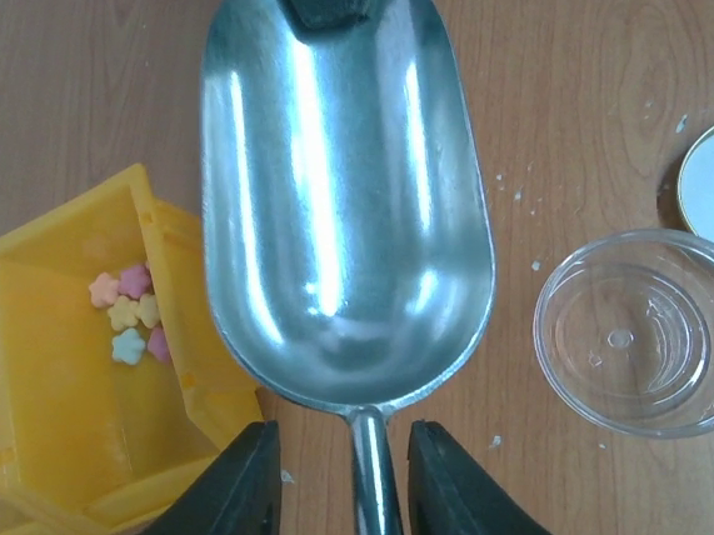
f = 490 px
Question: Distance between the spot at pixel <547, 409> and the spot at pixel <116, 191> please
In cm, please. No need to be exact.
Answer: 26 centimetres

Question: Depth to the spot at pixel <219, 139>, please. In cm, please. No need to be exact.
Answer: 12 centimetres

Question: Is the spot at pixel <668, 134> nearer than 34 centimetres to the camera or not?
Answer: Yes

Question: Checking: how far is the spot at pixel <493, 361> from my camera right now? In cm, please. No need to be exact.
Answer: 26 centimetres

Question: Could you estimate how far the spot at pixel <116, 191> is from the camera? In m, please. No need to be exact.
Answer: 0.26 metres

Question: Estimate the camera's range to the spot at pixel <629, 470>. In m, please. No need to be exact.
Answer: 0.23 metres

